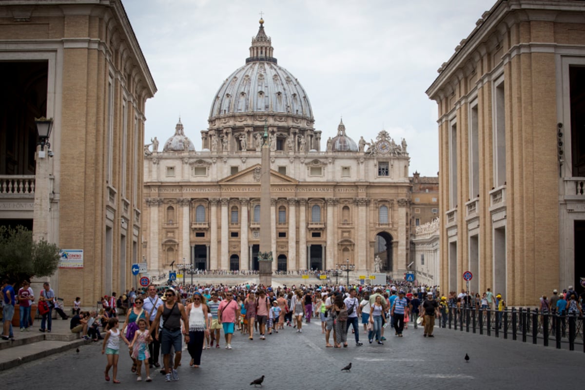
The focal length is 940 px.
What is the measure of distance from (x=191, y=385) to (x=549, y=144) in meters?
19.0

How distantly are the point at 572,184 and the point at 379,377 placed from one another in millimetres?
16618

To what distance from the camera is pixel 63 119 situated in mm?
31344

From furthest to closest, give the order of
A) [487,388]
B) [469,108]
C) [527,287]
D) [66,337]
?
[469,108], [527,287], [66,337], [487,388]

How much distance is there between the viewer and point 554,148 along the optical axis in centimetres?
3077

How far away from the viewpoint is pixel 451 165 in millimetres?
42781

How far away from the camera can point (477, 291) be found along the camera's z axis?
3816 cm

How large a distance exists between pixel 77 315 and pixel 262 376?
11364mm

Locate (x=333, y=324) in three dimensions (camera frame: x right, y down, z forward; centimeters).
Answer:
(102, 324, 2353)

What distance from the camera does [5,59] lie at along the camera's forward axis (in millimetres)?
31625

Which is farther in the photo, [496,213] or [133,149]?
[133,149]

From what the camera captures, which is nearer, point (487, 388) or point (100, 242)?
point (487, 388)

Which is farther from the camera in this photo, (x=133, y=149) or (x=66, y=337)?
(x=133, y=149)

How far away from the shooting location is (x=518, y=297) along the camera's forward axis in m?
30.7

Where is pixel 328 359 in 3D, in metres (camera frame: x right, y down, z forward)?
(0.77, 3.47, 19.97)

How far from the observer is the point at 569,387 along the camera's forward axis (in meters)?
14.7

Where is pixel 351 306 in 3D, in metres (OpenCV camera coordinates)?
(1.49, 2.83, 24.00)

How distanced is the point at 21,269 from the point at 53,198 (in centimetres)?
558

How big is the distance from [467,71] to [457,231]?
7.10 metres

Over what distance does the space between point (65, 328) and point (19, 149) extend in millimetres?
14576

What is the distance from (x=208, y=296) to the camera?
41.0m

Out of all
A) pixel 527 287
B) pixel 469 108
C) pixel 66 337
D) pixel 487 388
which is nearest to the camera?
pixel 487 388

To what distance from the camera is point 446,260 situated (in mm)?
43156
